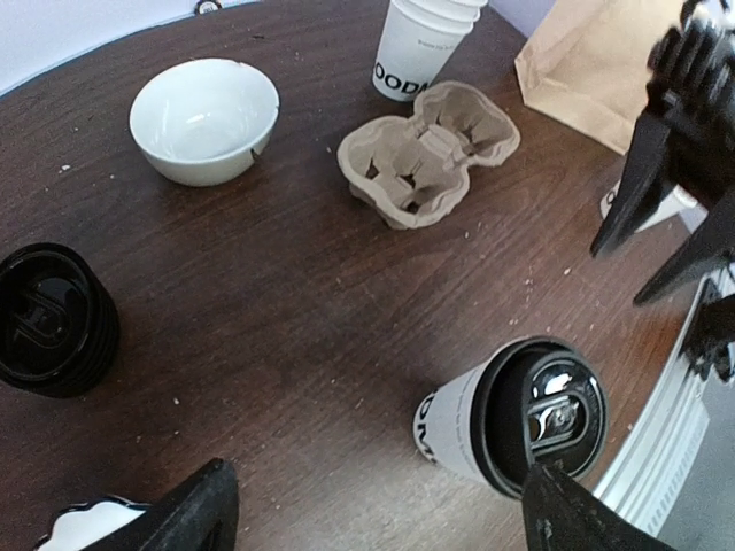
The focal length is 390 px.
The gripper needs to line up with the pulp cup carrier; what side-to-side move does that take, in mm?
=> My estimate is 40 mm right.
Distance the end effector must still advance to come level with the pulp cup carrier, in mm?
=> 284 mm forward.
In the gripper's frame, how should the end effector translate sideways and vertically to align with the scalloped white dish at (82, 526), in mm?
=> The gripper should go 173 mm left and 101 mm down.
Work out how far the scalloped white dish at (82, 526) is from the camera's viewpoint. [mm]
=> Depth: 149 mm.
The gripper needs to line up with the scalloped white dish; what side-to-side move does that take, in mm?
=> Maybe 173 mm left.
